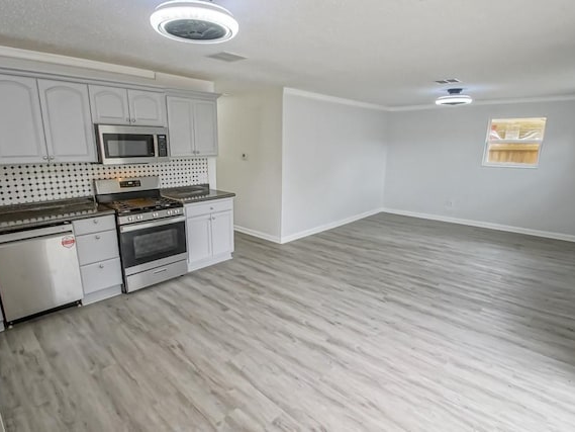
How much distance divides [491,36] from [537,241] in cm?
466

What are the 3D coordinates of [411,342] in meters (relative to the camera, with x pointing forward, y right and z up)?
(2.76, 1.08, -1.10)

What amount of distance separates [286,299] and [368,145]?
4645 mm

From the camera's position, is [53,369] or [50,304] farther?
[50,304]

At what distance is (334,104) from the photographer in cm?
590

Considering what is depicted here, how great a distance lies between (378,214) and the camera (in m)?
7.64

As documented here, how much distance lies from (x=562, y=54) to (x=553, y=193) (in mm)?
3824

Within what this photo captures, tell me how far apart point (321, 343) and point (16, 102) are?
11.2 ft

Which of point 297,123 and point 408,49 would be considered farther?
point 297,123

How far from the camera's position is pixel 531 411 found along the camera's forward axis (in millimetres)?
2033

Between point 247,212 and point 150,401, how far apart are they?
400 centimetres

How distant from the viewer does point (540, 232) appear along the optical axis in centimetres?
586

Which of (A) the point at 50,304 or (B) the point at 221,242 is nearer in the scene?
(A) the point at 50,304

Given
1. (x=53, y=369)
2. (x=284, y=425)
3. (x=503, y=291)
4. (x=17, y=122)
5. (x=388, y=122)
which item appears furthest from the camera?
(x=388, y=122)

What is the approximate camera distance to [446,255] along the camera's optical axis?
16.1ft

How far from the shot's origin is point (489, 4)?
1863 millimetres

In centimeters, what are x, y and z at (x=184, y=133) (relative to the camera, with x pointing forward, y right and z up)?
(411, -130, 105)

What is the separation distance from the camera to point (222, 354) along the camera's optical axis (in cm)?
261

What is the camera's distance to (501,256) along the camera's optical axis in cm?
486

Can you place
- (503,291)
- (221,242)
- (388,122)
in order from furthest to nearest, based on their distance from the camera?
(388,122)
(221,242)
(503,291)

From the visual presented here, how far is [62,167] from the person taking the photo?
11.4ft

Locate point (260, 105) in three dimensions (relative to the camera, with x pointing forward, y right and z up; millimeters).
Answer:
(5272, -442, 1802)

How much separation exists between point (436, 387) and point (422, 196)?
225 inches
